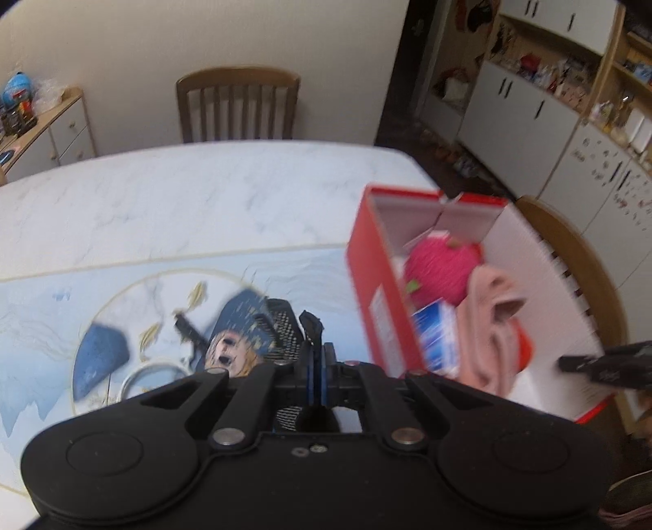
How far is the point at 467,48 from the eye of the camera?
70.49 inches

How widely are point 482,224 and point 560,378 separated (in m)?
0.210

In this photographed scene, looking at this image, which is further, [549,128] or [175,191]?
[549,128]

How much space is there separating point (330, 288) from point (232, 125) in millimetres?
936

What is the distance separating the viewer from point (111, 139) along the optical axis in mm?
889

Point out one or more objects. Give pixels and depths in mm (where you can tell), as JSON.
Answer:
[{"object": "table", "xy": [204, 196], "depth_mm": 395}, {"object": "black mesh pouch", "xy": [285, 326]}]

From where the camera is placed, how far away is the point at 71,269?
11.15 inches

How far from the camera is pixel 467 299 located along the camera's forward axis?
9.88 inches

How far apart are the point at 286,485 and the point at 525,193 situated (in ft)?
6.894

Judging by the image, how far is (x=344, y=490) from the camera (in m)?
0.045

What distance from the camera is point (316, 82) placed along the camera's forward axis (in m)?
0.980

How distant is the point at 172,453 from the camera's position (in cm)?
4.9

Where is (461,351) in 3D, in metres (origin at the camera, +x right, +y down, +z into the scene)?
(0.121, 0.065, 0.238)

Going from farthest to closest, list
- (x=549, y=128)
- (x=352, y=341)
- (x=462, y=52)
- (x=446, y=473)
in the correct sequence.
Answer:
(x=462, y=52)
(x=549, y=128)
(x=352, y=341)
(x=446, y=473)

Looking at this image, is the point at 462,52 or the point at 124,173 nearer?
the point at 124,173

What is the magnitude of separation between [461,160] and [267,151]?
2.089 metres

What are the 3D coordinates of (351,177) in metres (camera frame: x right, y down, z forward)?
(0.045, -0.161, 0.473)

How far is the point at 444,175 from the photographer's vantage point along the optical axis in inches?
78.92
